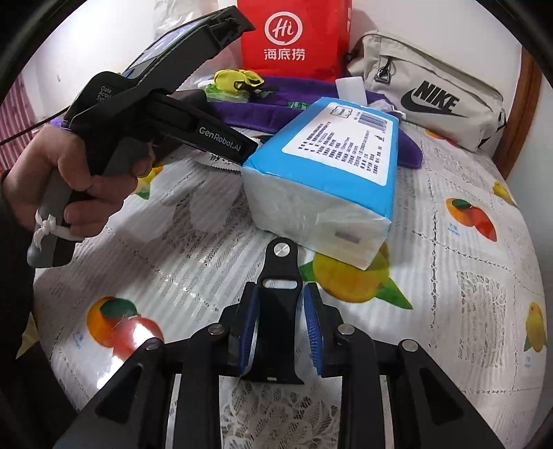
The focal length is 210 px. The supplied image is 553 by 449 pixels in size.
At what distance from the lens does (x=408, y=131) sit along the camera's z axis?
29.1 centimetres

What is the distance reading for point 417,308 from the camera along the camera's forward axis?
116 mm

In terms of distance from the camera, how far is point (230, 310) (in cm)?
8.7

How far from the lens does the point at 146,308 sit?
4.63 inches

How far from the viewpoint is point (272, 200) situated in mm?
124

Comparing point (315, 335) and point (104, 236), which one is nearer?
point (315, 335)

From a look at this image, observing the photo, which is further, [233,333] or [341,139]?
[341,139]

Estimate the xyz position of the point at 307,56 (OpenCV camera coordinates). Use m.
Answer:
(0.053, -0.363, 0.319)

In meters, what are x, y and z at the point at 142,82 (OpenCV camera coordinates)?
(-0.070, -0.077, 0.069)

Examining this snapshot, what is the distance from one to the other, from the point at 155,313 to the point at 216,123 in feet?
0.415

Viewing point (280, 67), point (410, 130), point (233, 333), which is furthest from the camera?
point (280, 67)

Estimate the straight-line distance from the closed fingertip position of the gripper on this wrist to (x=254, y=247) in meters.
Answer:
0.039

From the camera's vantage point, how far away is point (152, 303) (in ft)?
0.395

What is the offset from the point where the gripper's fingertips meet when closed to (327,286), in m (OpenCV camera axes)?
(0.028, -0.004, 0.000)

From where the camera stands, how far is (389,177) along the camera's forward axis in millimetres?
109

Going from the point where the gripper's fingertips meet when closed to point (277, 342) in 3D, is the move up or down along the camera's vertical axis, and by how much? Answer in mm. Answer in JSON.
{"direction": "down", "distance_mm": 21}

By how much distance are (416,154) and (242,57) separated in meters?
0.443

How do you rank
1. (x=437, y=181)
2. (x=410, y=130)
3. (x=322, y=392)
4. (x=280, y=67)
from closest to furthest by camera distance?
(x=322, y=392)
(x=437, y=181)
(x=410, y=130)
(x=280, y=67)

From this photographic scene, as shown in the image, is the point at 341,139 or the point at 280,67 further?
the point at 280,67

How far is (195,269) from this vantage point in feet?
0.449

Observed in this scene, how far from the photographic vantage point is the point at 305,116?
0.154 m

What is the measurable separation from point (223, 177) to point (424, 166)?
0.247 metres

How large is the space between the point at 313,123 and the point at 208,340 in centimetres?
15.5

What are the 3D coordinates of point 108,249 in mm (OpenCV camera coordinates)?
(-157, 13, 146)

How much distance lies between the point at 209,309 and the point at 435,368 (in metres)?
0.120

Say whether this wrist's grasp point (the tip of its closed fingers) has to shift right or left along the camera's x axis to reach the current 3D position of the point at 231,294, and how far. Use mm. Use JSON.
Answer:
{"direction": "left", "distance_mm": 32}

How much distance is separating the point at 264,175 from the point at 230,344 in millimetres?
84
